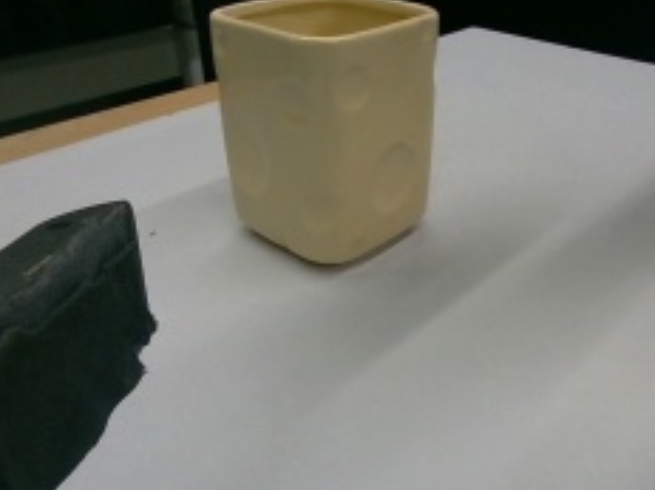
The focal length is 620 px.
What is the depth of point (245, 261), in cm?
30.0
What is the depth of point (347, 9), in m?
0.31
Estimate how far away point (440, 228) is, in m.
0.33
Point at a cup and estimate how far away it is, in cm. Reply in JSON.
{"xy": [321, 52], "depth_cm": 23.4}
